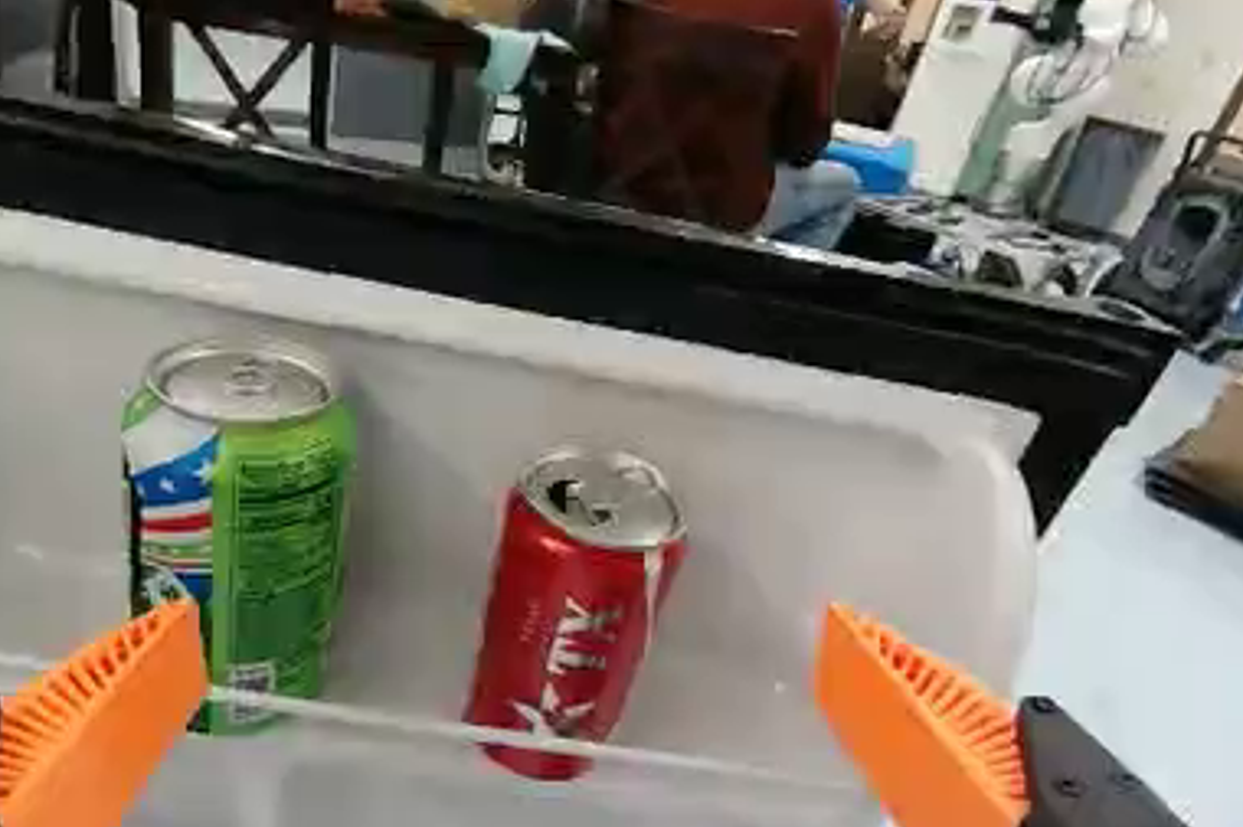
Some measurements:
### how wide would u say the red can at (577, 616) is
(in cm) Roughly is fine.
About 5 cm.

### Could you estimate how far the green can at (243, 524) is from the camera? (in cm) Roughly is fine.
About 21 cm.

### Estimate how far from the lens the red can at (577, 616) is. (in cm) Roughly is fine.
About 22 cm.

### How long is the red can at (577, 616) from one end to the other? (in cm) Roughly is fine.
About 9 cm.

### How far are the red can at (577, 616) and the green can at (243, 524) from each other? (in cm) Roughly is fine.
About 10 cm.

